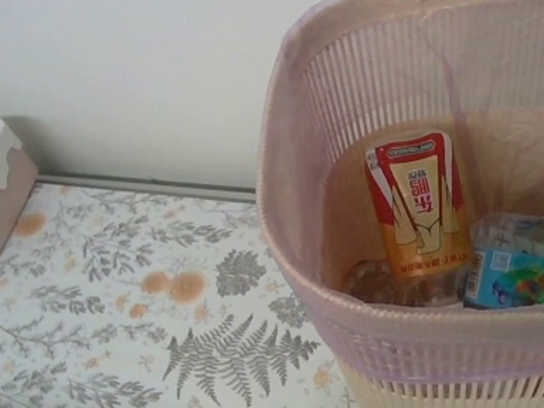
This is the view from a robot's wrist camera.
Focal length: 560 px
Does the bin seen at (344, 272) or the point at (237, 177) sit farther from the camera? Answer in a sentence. The point at (237, 177) is further.
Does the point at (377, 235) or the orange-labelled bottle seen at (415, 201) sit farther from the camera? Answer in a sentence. The point at (377, 235) is further.
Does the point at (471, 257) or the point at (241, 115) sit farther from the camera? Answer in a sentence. The point at (241, 115) is further.
